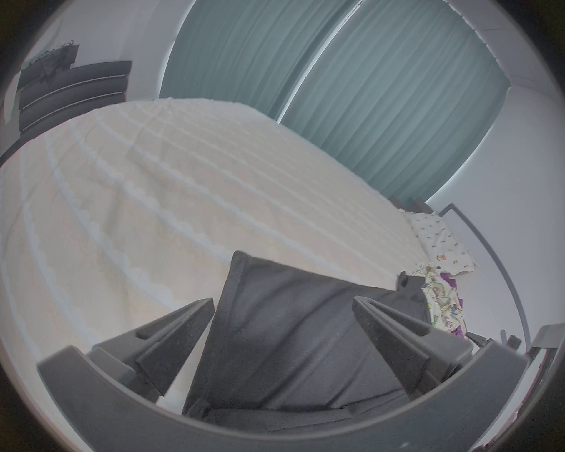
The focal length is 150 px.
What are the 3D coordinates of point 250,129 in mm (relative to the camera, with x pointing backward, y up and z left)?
(-557, 398, 130)

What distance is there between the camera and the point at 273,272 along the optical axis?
0.609 feet

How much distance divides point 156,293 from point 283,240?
182 millimetres

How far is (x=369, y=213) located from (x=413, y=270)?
299 mm

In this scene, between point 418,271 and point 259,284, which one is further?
point 418,271

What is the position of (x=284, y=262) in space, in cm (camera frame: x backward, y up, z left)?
(-21.3, -5.2, -0.3)

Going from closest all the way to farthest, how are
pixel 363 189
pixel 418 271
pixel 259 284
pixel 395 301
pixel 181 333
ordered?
pixel 181 333 < pixel 259 284 < pixel 395 301 < pixel 418 271 < pixel 363 189

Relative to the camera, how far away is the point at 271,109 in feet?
3.85

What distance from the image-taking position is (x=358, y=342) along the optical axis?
17.0cm

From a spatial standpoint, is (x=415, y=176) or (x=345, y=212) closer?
(x=345, y=212)

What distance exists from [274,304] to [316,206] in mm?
271

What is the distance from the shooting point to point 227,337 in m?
0.12

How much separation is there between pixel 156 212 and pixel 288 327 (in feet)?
0.69

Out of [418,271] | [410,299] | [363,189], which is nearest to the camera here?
[410,299]

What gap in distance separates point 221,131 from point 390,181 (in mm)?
1626

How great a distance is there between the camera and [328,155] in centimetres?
100.3

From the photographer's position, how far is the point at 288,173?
1.400 feet

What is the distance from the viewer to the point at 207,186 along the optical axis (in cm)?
23.4

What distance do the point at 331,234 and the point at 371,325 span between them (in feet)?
0.89

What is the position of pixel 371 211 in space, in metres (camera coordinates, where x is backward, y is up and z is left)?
(-0.632, 0.068, -0.408)

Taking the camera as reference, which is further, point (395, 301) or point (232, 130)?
point (232, 130)

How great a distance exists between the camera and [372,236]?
44.9 centimetres

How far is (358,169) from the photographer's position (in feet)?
4.45
